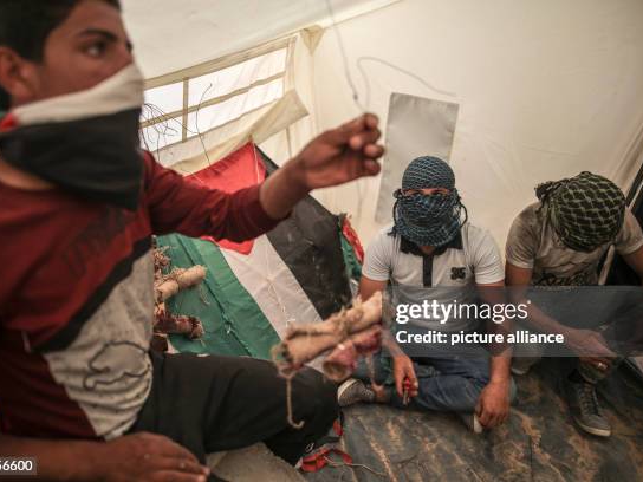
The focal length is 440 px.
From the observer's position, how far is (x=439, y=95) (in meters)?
2.54

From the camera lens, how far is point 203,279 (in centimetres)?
215

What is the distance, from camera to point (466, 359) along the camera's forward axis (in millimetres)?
2145

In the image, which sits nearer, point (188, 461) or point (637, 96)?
point (188, 461)

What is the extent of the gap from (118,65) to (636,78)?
2.56 meters

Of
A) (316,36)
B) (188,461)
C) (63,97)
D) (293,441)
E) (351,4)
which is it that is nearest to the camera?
(63,97)

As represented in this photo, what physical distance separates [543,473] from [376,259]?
45.8 inches

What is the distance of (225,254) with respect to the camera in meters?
2.24

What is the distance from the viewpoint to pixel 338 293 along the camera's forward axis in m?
2.54

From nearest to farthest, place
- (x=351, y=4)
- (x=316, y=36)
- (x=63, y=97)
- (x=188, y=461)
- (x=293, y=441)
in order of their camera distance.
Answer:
(x=63, y=97)
(x=188, y=461)
(x=293, y=441)
(x=351, y=4)
(x=316, y=36)

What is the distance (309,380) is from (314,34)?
199 centimetres

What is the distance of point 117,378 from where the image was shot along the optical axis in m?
0.91

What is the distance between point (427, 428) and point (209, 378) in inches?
54.9

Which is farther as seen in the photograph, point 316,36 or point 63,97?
point 316,36

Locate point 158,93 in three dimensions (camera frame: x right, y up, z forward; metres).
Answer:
(-0.74, 0.67, 2.00)

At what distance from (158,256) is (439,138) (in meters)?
1.73

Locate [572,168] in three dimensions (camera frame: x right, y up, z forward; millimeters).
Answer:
(1459, 423, 2563)

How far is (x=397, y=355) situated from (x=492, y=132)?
4.62 ft

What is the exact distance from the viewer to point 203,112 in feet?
7.55

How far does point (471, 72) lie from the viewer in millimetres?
2415

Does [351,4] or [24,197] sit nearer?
[24,197]

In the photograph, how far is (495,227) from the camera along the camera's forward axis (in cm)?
286

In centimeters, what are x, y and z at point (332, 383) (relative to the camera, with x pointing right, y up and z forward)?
(3, -42, 129)
